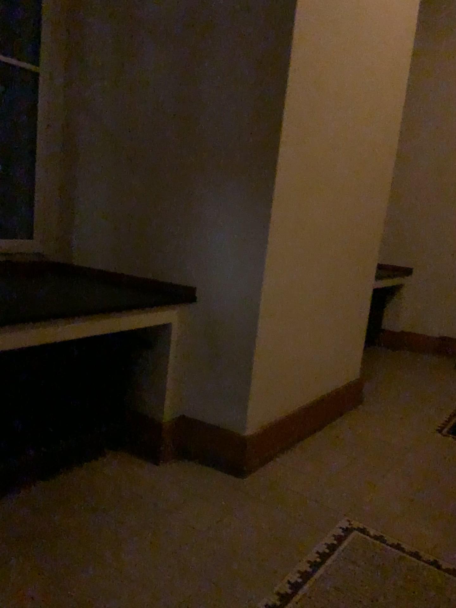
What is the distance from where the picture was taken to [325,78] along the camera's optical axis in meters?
2.70

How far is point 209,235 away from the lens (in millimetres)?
2652

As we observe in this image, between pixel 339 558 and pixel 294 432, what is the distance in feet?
3.46

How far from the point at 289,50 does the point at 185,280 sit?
1252 mm

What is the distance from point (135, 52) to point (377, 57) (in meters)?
1.54

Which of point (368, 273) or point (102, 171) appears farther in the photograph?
point (368, 273)

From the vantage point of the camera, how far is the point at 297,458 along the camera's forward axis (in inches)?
114

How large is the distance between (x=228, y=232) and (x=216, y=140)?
1.56 ft

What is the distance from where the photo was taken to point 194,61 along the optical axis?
2584 millimetres

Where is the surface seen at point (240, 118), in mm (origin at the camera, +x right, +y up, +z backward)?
(63, 888, -2510)

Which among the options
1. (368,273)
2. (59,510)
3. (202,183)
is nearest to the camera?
(59,510)

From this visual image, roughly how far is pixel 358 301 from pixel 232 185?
1573 mm

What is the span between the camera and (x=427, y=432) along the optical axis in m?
3.49

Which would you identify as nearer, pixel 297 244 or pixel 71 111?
pixel 297 244

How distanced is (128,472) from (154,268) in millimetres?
1090

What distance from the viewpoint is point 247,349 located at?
2625mm

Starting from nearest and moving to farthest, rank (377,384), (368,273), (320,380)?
1. (320,380)
2. (368,273)
3. (377,384)

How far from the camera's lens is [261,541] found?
7.02 ft

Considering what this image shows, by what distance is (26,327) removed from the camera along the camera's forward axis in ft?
6.47

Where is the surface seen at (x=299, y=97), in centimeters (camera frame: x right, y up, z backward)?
(36, 101, -255)

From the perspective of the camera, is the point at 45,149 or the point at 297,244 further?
the point at 45,149

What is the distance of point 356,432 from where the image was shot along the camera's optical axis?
3.38 m

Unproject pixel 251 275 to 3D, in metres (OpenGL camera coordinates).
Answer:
(0.12, 0.11, -2.56)
